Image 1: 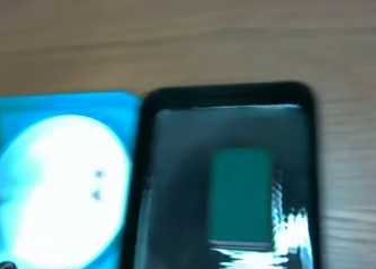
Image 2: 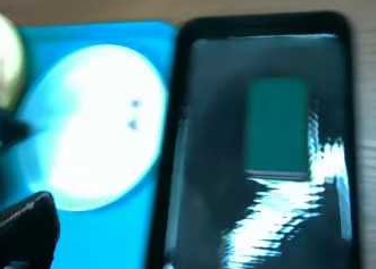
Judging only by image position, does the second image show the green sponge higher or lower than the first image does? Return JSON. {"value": "higher"}
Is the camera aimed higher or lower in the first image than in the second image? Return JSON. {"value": "higher"}
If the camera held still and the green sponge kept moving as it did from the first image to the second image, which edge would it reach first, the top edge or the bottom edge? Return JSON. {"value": "the top edge"}
